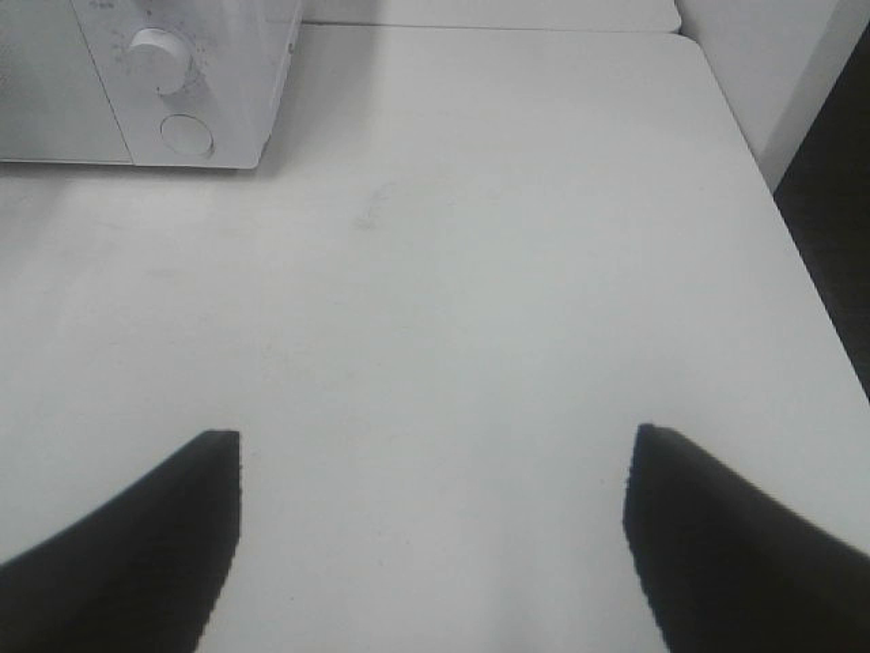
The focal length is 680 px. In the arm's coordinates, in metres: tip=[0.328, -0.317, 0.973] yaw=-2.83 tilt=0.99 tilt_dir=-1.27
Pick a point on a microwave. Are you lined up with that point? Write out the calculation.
Microwave: pixel (204, 82)
Where the gripper would land if it went straight down: below the image
Gap right in the image ≈ -0.142 m
Gap up in the image ≈ 0.341 m
Image right, in the arm's axes = (cos(yaw), sin(yaw)) = (cos(-2.83), sin(-2.83)) = (-0.952, -0.307)
Image up, in the arm's axes = (-sin(yaw), cos(yaw)) = (0.307, -0.952)
Move = gap right × image right + gap up × image up = -0.142 × (-0.952, -0.307) + 0.341 × (0.307, -0.952) = (0.240, -0.281) m
New position = tip + move = (0.328, -0.317) + (0.240, -0.281) = (0.568, -0.598) m
Distance to move = √(0.240² + (-0.281)²) = 0.370 m
Lined up (within 0.02 m)? 0.370 ≥ 0.02, so no
